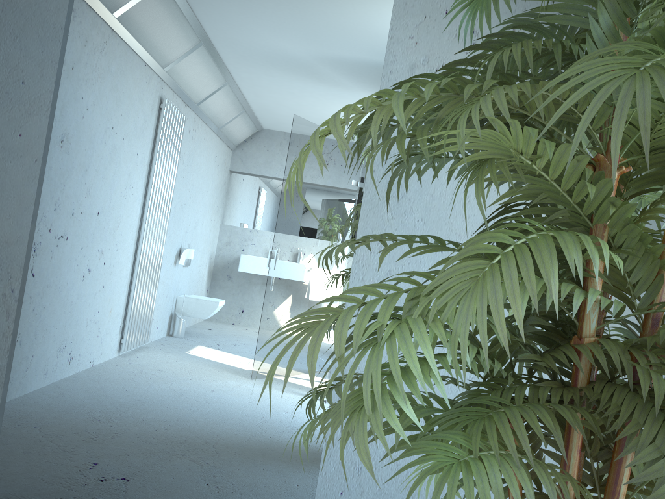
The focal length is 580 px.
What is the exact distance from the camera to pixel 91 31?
6.51 feet

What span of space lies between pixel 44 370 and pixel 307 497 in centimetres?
99

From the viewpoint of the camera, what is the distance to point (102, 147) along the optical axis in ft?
6.47

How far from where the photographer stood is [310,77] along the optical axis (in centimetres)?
197

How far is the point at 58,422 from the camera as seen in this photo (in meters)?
1.95

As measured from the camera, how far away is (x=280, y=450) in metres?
1.94

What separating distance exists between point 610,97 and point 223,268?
1.40 metres

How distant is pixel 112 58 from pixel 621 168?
5.72 ft

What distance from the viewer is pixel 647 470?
639 millimetres

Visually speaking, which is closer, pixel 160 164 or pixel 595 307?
pixel 595 307

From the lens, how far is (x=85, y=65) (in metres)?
1.98

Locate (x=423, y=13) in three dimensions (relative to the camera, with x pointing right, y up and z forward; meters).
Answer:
(0.31, 0.80, 1.95)

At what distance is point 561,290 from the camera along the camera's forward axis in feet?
2.46

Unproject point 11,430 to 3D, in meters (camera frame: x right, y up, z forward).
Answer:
(-1.09, -0.61, 1.96)

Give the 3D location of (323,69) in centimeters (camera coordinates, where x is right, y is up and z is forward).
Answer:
(-3, 62, 197)

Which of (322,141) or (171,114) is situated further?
(171,114)

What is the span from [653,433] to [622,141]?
0.42 m

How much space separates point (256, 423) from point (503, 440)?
1.32m

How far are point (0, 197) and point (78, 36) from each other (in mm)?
610

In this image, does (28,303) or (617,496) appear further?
(28,303)

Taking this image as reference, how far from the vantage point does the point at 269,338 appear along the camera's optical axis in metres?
1.95
